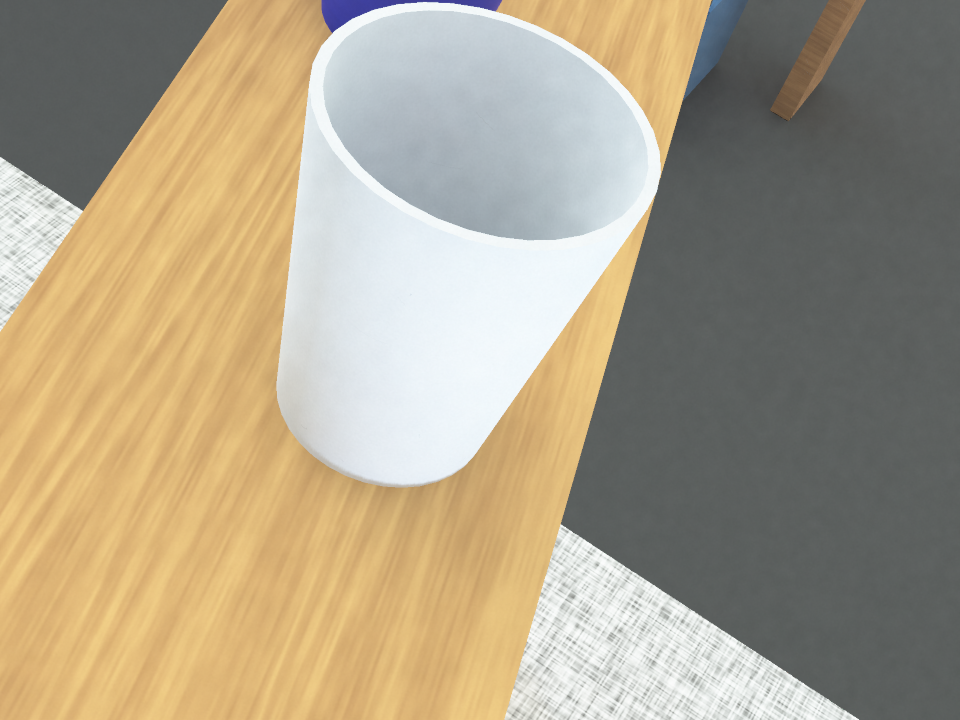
Checking: how far is the cup at (419, 287) from my camera right now?

It's about 0.359 metres away.

Checking: how far is the spot at pixel (528, 285) from my camera right now?

It's about 0.358 metres away.

Checking: how far is the spot at pixel (65, 160) from my camera right now?

It's about 2.311 metres away.

Checking: how far is the spot at pixel (418, 178) from my camera right now?

It's about 0.427 metres away.

Checking: how far is the spot at pixel (577, 492) from my camera right now?

It's about 2.177 metres away.

Checking: how far is the spot at pixel (357, 24) from my camera right now?

It's about 0.381 metres away.

Let me know the depth of the spot at pixel (421, 275).

Roughly 0.356 metres from the viewpoint.

Please report the distance between the lens and the spot at pixel (484, 354).

Approximately 0.379 metres.

